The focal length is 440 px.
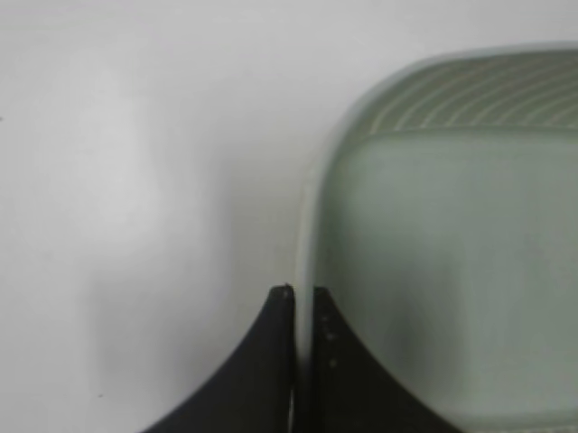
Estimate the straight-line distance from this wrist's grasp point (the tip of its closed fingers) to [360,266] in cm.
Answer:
5.7

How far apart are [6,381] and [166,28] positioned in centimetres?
13.5

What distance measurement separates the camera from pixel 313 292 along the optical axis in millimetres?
113

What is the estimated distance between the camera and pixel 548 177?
181 millimetres

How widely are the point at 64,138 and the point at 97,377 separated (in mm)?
86

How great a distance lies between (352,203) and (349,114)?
3.4 centimetres

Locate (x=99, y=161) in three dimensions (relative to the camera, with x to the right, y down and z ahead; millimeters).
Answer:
(-66, -14, 153)

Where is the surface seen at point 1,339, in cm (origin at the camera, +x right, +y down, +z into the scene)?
(-10.0, 4.7, 15.4)

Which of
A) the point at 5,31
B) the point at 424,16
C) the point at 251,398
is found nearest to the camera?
the point at 251,398

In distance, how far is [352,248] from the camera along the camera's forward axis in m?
0.170

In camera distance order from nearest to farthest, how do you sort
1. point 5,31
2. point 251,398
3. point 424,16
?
point 251,398, point 5,31, point 424,16

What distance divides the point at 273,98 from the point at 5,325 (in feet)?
0.401

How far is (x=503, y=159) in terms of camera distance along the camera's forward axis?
17.8 centimetres

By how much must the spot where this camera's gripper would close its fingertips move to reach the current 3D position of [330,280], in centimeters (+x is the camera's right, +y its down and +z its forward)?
(1.2, -0.3, 4.9)

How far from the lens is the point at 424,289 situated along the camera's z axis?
0.174 m

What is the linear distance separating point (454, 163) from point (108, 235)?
0.133 meters

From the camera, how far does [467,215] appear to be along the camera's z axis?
0.580 ft

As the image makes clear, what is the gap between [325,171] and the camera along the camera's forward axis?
0.169 metres

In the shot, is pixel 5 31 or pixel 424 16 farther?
pixel 424 16

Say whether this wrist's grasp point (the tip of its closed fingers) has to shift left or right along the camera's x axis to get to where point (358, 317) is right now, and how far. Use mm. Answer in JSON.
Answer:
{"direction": "right", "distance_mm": 23}

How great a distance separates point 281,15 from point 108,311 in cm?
12.3

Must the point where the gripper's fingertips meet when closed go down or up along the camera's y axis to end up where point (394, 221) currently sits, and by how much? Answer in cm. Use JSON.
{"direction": "up", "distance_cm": 2.6}

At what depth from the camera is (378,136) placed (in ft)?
0.560

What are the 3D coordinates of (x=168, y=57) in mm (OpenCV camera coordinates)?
(-43, -51, 154)

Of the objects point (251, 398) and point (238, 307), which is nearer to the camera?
point (251, 398)

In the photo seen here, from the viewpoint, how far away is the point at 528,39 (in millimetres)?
177

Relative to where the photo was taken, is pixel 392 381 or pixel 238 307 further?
pixel 238 307
